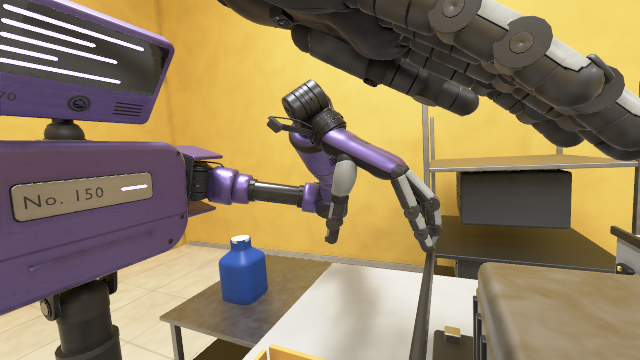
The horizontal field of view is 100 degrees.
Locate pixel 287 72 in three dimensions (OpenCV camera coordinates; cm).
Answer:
(-38.6, -127.7, 321.2)

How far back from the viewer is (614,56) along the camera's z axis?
205.1 centimetres

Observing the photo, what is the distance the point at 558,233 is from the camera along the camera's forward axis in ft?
5.577

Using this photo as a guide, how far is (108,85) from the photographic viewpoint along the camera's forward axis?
0.619 meters

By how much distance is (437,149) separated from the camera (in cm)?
263.7

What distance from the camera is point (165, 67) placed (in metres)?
0.694

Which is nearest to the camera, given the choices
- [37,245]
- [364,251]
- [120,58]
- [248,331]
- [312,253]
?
[37,245]

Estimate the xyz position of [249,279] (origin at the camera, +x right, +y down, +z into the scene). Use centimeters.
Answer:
(-38.1, 53.7, 146.0)

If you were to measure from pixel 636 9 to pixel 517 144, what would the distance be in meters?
1.169

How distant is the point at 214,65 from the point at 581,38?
3.823 meters

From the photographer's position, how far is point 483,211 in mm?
1527

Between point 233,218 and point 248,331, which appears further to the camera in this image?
point 233,218

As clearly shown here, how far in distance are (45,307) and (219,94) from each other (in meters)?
3.458

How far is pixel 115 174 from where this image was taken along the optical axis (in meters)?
0.650

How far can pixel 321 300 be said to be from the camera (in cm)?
85.7

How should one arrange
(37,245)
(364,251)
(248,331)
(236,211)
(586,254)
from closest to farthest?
(37,245)
(248,331)
(586,254)
(364,251)
(236,211)

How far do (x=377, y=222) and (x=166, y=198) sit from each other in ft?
8.140

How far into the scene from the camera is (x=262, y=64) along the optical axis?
3.342 metres

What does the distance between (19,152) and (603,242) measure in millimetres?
3385

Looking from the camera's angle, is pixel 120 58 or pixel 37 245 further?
pixel 120 58

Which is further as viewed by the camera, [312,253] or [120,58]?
[312,253]

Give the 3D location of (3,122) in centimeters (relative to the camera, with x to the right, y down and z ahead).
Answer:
(-298.6, -54.2, 255.1)

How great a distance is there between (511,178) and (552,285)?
1295 millimetres
